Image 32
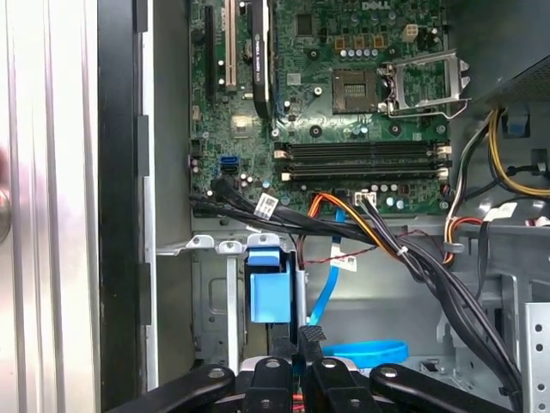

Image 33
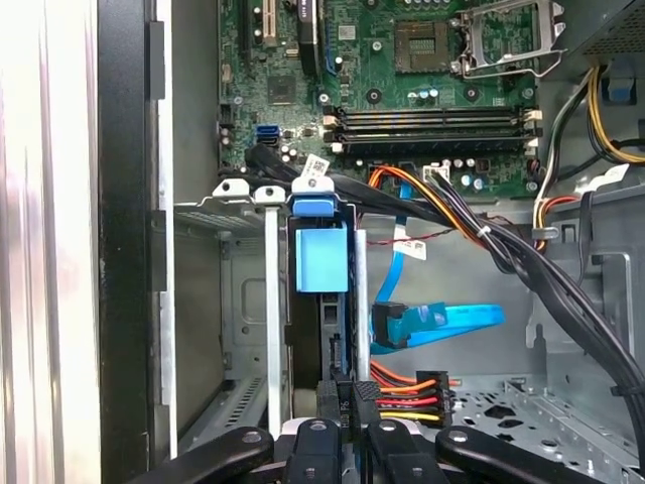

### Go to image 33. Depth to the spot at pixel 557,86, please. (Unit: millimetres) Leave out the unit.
320

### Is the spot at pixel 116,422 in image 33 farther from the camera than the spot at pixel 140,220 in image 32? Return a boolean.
false

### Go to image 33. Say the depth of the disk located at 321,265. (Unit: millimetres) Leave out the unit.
168

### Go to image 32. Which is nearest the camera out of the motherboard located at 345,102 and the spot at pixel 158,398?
spot at pixel 158,398

